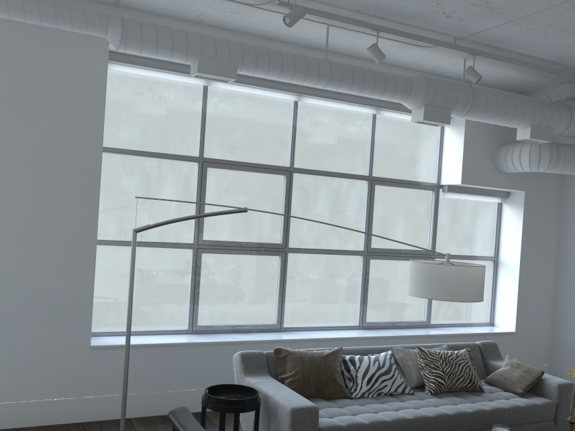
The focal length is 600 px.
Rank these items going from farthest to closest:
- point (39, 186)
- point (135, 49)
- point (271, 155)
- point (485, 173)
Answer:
point (271, 155)
point (485, 173)
point (39, 186)
point (135, 49)

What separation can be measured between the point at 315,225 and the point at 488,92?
18.3m

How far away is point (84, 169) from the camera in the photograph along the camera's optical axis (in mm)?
4535

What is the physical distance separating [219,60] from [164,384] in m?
2.61

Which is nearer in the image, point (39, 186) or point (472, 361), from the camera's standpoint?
point (39, 186)

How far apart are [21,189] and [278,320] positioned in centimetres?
256

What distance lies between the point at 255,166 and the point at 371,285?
20.7m

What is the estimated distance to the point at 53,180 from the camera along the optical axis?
444cm

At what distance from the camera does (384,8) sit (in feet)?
14.2

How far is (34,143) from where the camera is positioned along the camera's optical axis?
4.38m

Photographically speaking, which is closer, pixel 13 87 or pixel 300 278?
pixel 13 87

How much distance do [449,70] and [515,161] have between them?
1.21 meters

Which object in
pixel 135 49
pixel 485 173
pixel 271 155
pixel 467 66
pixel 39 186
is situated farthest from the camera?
pixel 271 155

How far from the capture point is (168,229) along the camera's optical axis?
63.9ft

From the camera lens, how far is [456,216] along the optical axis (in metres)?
27.5

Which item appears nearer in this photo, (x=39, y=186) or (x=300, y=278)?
(x=39, y=186)

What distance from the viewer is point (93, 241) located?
4574mm

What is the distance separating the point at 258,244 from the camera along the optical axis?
5.55 meters

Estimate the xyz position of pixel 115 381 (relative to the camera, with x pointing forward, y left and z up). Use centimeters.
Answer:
(467, 136, -131)

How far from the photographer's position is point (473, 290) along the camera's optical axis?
10.8 ft

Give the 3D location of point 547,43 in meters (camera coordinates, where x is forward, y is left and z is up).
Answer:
(4.85, -2.10, 1.39)

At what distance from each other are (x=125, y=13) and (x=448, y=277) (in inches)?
125

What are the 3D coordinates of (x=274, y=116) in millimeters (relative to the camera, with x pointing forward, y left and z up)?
(23227, 522, 3832)
